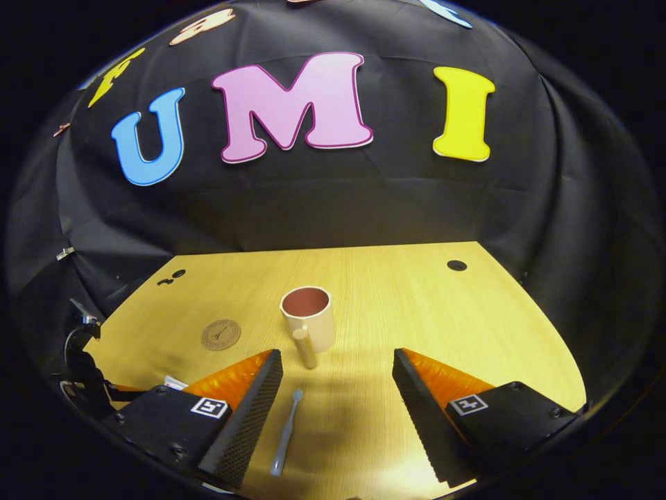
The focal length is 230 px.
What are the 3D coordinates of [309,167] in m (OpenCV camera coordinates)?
(-0.055, -0.223, 0.495)

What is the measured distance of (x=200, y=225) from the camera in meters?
0.613

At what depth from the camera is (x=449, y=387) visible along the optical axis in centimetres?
8.0

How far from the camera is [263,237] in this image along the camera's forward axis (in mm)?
649

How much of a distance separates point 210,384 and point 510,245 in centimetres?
85.6

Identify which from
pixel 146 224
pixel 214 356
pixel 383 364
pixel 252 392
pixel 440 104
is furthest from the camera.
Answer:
pixel 146 224

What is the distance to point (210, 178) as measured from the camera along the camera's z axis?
500 mm

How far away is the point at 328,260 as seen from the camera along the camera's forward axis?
606 millimetres

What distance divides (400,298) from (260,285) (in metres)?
0.335

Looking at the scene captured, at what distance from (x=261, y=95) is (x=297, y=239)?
0.465 meters

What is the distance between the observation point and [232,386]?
87mm

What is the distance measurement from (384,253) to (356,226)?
0.115 metres

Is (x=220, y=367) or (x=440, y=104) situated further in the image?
(x=440, y=104)

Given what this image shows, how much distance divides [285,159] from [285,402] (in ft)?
1.781

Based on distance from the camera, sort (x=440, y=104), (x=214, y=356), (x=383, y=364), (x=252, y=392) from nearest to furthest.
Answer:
(x=252, y=392) → (x=383, y=364) → (x=214, y=356) → (x=440, y=104)

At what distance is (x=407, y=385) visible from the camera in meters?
0.101

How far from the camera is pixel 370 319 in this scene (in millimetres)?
385

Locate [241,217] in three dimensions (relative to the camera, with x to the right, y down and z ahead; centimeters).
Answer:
(-26.1, -10.6, 59.8)

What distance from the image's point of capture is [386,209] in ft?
1.872

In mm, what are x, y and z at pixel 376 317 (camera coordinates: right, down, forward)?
(80, 140, 387)

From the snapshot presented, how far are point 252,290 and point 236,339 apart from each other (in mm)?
169

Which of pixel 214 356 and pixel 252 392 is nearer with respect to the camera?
pixel 252 392
